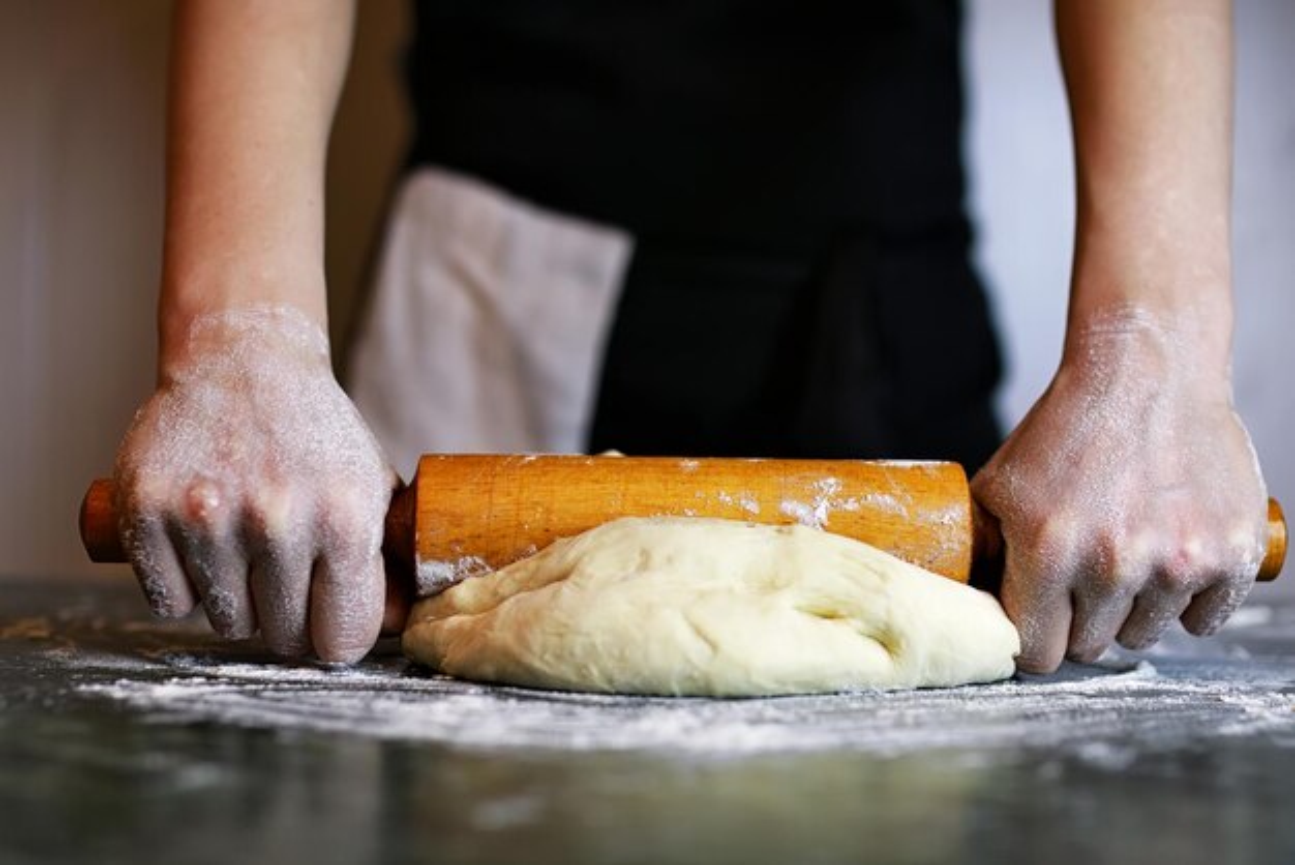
Compute the depth of the dough near [714, 617] in camera coordinates. Answer: approx. 743 millimeters
Please tell me the depth of the wooden rolling pin near [611, 489] as seen from the camera. Answer: approx. 804 millimeters
Quick one: depth of the surface at [962, 634]? Answer: approx. 768 millimeters
What's the camera depth reading for the white cloth near [485, 321]? Answer: approx. 1203 millimeters
Give the depth of the surface at [944, 526] relative to the camera. Answer: approx. 799 millimeters
